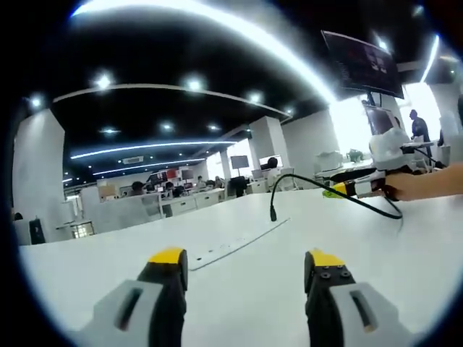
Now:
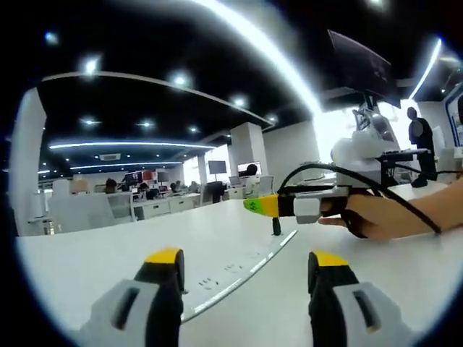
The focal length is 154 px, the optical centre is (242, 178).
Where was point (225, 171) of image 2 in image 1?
[247, 165]
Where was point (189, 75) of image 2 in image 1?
[199, 78]
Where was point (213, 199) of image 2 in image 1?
[237, 193]
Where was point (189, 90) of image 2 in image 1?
[202, 91]
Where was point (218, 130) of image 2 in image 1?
[237, 125]
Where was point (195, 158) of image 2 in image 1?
[218, 154]
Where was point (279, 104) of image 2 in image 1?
[294, 96]
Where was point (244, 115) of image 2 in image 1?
[261, 109]
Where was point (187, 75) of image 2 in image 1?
[198, 78]
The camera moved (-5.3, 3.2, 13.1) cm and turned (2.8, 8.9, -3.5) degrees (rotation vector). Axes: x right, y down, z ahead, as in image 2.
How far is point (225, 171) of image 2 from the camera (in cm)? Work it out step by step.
Same point in image 1: (247, 165)
Lens distortion: small
Corrected for the turn = (247, 165) rotated by (-2.8, -8.9, 3.5) degrees = (224, 172)
Shift in x = 224 - 225 = -1 px, too small to triangulate
Depth by eye ~ 425.8 cm
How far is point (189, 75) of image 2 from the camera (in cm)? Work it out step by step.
Same point in image 1: (199, 78)
Lens distortion: too large to triangulate
Depth by eye ~ 222.1 cm
